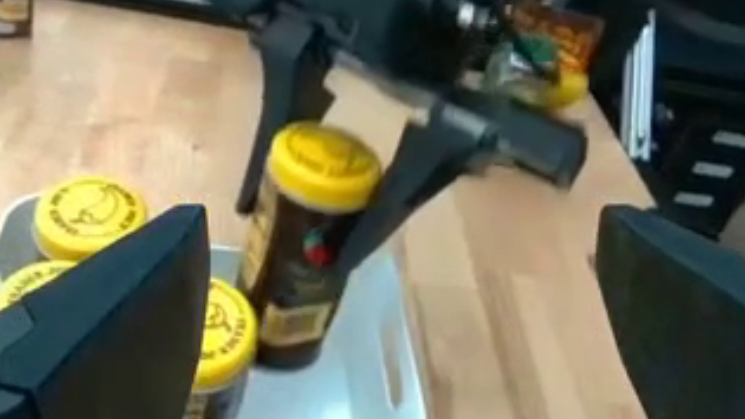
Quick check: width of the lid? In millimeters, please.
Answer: 44
